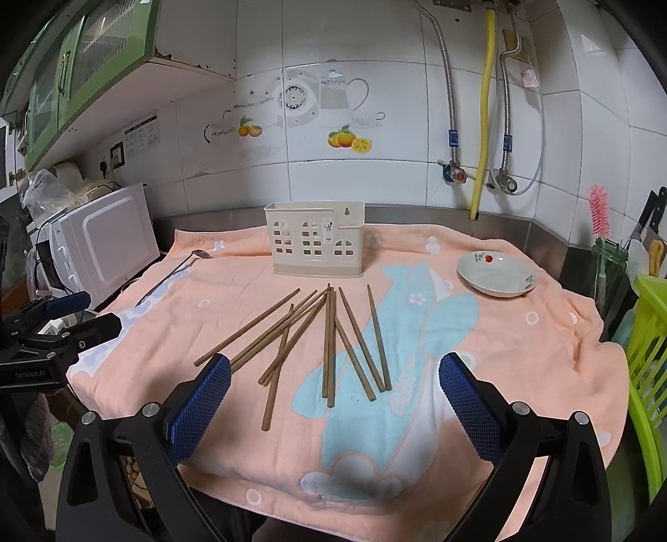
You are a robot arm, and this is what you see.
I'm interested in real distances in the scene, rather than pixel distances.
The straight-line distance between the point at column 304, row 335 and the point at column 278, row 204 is 29.1 centimetres.
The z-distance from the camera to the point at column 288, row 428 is 24.3 centimetres.
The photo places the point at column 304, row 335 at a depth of 37.5 centimetres.
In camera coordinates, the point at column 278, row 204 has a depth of 51.7 centimetres.
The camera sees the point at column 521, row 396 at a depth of 23.0 centimetres.
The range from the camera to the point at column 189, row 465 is 19.8 centimetres.
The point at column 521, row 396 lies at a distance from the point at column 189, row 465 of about 39.7 centimetres.
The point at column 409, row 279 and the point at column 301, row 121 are 43.3 centimetres apart.
